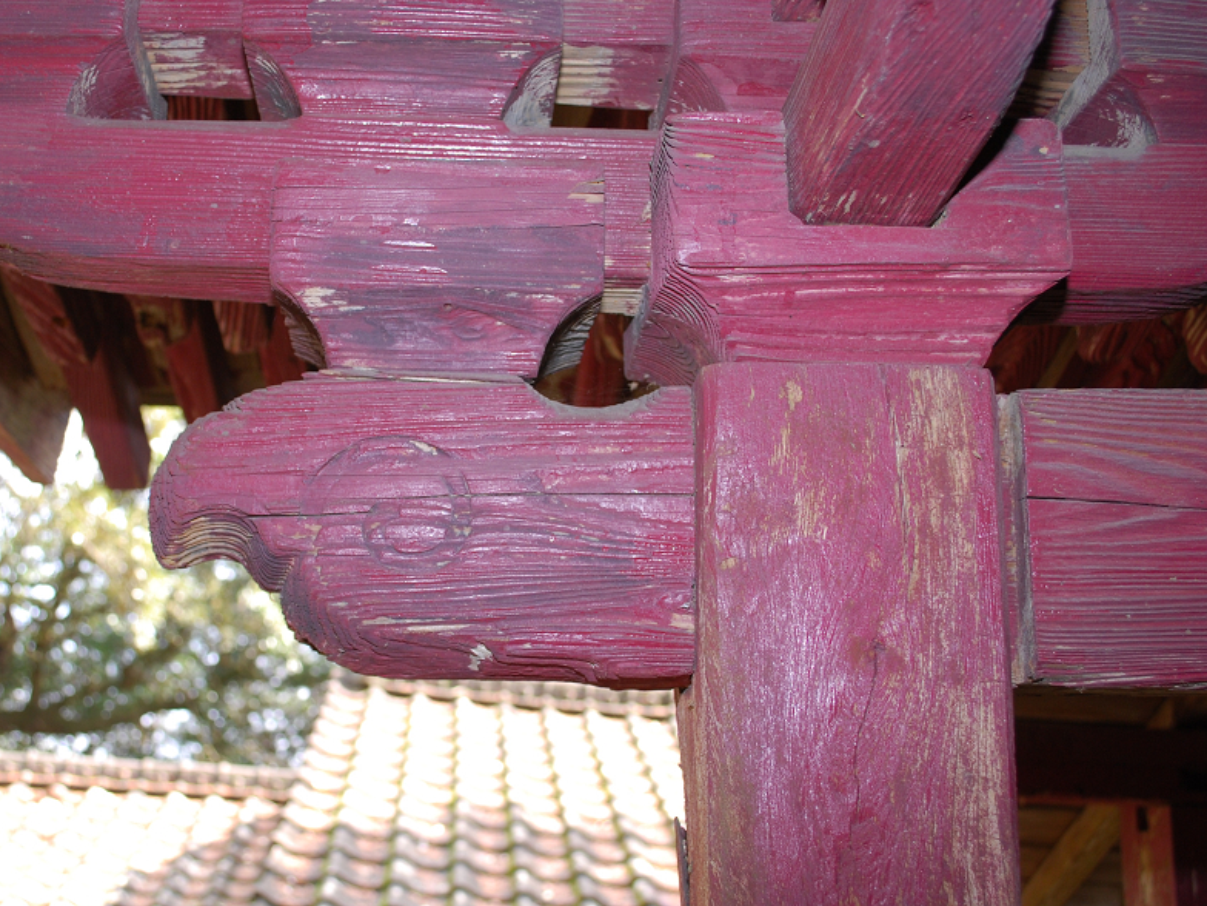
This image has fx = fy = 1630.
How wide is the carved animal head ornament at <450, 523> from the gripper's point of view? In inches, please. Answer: 7.9
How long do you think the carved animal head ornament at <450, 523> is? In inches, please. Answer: 14.6
